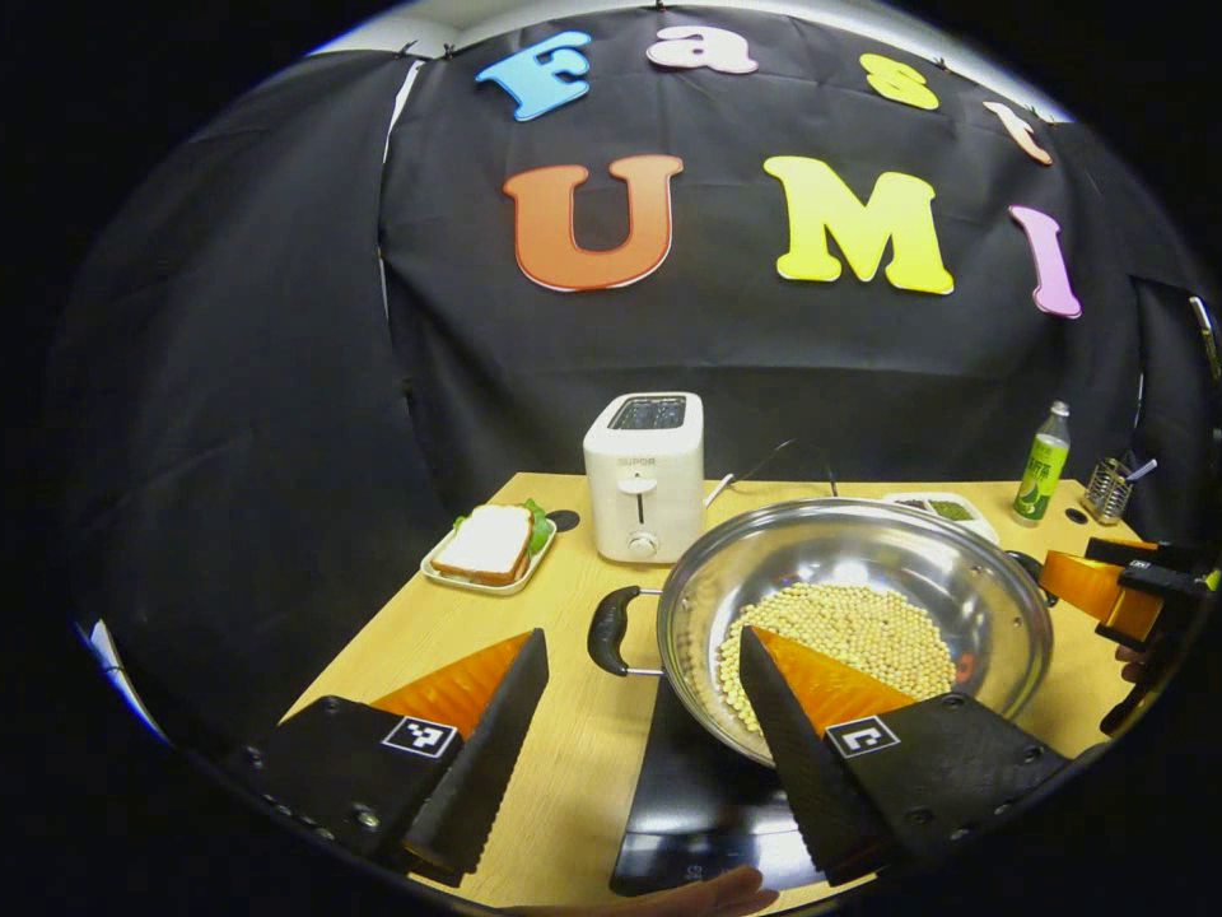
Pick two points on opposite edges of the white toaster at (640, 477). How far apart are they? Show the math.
True span ≈ 11.4 cm
Endpoints: (588, 479), (702, 476)
Apparent span = √((702 − 588)² + (479 − 476)²) = 114 px
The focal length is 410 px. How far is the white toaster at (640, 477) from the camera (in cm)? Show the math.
Distance from the camera = focal length × true span ÷ apparent span = 410 × 11.4 ÷ 114 = 41.0 cm
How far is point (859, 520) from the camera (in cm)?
32.6
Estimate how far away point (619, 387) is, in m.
0.676
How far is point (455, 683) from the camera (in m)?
0.093
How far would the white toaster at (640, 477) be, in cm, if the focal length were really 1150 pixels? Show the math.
Distance from the camera = focal length × true span ÷ apparent span = 1150 × 11.4 ÷ 114 = 115.0 cm
